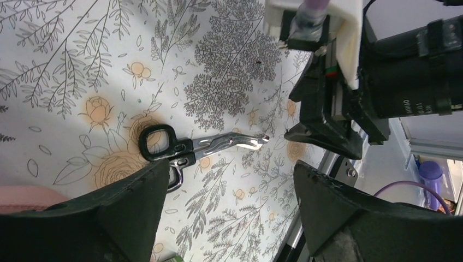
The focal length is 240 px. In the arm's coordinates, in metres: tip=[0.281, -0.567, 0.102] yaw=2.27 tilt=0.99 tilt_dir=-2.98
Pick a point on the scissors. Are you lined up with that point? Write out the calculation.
Scissors: at (179, 149)
Where the gripper would land if lowered straight down: (175, 148)
Offset right in the picture ≈ 0.004 m
Offset up in the picture ≈ 0.000 m
Picture right, in the arm's axes = (cos(yaw), sin(yaw)) = (cos(2.27), sin(2.27)) = (-0.644, 0.765)
Picture up, in the arm's axes = (-sin(yaw), cos(yaw)) = (-0.765, -0.644)
Move = offset right × picture right + offset up × picture up = 0.004 × (-0.644, 0.765) + 0.000 × (-0.765, -0.644) = (-0.003, 0.003) m
Target = tip + move = (0.281, -0.567) + (-0.003, 0.003) = (0.278, -0.564) m
Distance to move = √((-0.003)² + 0.003²) = 0.004 m
Lined up (within 0.02 m)? 0.004 < 0.02, so yes
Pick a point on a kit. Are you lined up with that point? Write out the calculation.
Kit: at (22, 194)
Where the gripper would land if lowered straight down: (175, 148)
Offset right in the picture ≈ -0.107 m
Offset up in the picture ≈ -0.021 m
Picture right, in the arm's axes = (cos(yaw), sin(yaw)) = (cos(2.27), sin(2.27)) = (-0.644, 0.765)
Picture up, in the arm's axes = (-sin(yaw), cos(yaw)) = (-0.765, -0.644)
Move = offset right × picture right + offset up × picture up = -0.107 × (-0.644, 0.765) + (-0.021) × (-0.765, -0.644) = (0.085, -0.068) m
Target = tip + move = (0.281, -0.567) + (0.085, -0.068) = (0.366, -0.635) m
Distance to move = √(0.085² + (-0.068)²) = 0.109 m
Lined up (within 0.02 m)? 0.109 ≥ 0.02, so no
